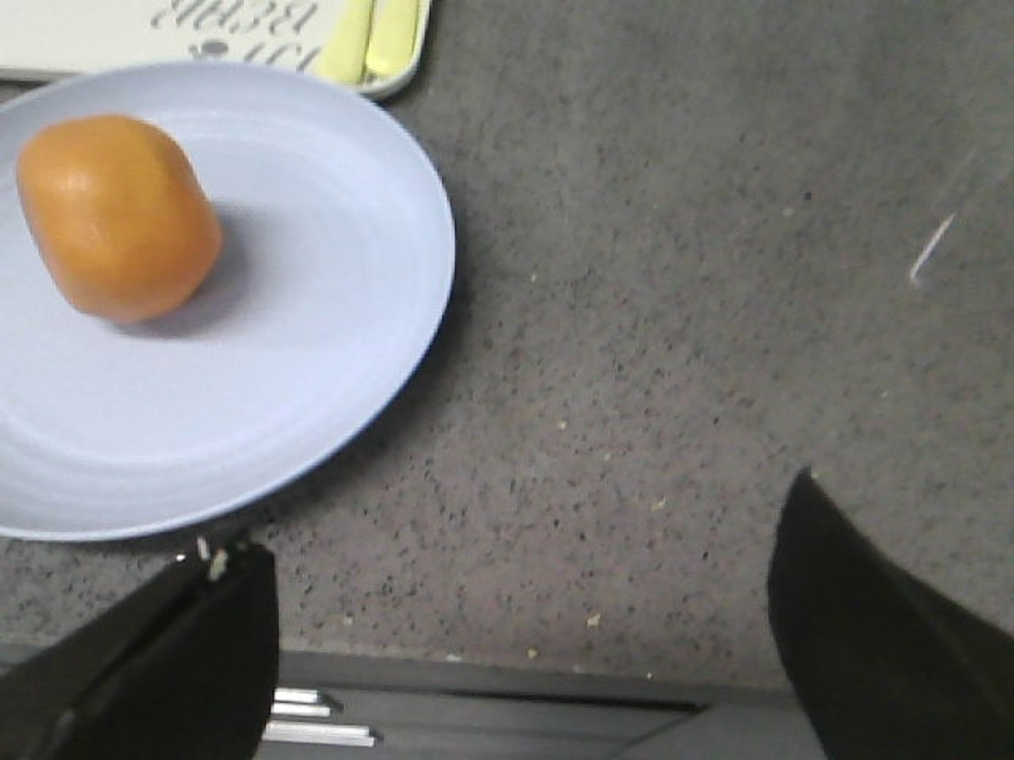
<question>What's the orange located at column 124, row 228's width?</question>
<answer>~5.5 centimeters.</answer>
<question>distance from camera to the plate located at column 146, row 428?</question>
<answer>~28.6 centimeters.</answer>
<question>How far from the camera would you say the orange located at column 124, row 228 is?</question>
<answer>~25.4 centimeters.</answer>
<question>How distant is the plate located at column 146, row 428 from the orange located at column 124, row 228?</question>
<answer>~7.5 centimeters.</answer>
